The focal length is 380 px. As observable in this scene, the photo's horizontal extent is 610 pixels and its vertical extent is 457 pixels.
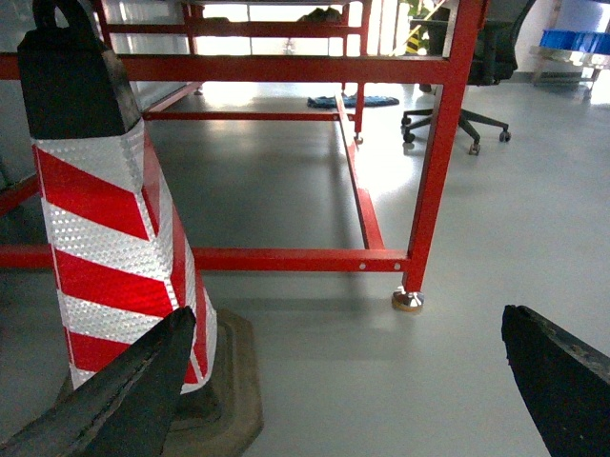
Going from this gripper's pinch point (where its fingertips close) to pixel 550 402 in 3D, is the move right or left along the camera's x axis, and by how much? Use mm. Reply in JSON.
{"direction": "right", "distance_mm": 43}

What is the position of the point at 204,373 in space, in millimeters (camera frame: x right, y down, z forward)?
(-173, 223, 614)

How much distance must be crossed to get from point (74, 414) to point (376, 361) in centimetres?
78.8

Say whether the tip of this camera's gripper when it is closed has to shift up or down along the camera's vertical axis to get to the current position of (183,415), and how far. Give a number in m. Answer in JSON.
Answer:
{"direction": "down", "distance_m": 0.275}

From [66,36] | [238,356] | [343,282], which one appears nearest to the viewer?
[66,36]

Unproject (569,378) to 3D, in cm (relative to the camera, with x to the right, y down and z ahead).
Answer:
(5.3, 2.9, 7.8)

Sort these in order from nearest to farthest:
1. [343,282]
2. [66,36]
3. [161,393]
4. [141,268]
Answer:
1. [161,393]
2. [66,36]
3. [141,268]
4. [343,282]

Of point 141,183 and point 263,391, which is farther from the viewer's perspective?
point 263,391

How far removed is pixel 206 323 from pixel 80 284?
21.7 centimetres

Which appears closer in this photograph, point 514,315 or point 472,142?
point 514,315

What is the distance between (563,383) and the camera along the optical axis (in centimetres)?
7.9

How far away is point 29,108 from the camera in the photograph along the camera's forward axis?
1.374 feet

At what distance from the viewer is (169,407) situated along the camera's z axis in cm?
8.6

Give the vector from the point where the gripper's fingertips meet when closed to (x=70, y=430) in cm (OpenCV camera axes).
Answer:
(-4.7, 0.8, -4.1)

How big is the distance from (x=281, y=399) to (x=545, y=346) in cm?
69.8

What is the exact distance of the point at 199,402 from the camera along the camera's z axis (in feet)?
2.056

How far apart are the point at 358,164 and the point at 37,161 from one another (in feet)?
3.398

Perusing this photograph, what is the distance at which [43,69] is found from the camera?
0.409 meters

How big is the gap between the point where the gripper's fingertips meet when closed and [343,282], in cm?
92.5

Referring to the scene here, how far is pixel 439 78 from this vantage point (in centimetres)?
64.1

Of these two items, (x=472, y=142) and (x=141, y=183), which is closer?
(x=141, y=183)

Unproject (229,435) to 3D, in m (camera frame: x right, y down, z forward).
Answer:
(-0.137, 0.331, 0.628)

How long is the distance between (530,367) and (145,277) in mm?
511

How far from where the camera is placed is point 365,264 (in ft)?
2.849

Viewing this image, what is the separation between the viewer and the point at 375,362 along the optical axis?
0.793 metres

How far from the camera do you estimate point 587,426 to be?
0.242ft

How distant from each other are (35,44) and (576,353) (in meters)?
0.531
